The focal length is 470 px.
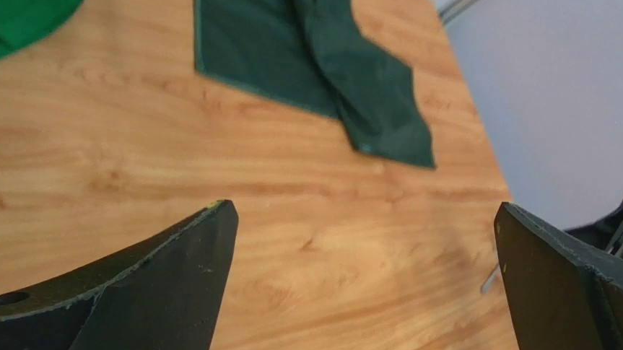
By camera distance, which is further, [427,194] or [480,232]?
[480,232]

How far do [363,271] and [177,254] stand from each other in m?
0.425

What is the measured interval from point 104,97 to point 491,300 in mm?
542

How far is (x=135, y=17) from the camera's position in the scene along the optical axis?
458 mm

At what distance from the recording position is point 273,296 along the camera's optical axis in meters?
0.436

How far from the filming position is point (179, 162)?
42.9 centimetres

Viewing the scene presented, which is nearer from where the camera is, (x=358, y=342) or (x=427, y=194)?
(x=358, y=342)

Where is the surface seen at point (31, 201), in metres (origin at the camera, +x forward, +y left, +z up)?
(0.347, 0.192, -0.018)

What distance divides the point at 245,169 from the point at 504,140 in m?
0.617

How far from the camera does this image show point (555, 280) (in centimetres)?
9.7

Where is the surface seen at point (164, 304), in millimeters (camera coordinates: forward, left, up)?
(102, 30, -27)

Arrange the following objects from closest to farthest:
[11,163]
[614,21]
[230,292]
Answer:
[11,163] < [230,292] < [614,21]

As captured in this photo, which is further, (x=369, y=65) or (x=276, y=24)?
(x=369, y=65)

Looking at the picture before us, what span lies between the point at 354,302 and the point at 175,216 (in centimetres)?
20.3

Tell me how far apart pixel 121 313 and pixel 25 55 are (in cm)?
36.9

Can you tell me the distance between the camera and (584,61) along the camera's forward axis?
0.795 m

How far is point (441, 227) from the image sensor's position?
635 mm

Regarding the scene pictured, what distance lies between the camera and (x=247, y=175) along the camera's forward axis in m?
0.469

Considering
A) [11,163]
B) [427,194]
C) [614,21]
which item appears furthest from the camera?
[614,21]

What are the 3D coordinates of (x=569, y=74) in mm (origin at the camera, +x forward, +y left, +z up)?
(814, -479, 186)

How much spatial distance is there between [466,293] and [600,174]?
0.371 meters

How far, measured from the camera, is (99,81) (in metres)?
0.412

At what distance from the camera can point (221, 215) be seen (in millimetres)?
137
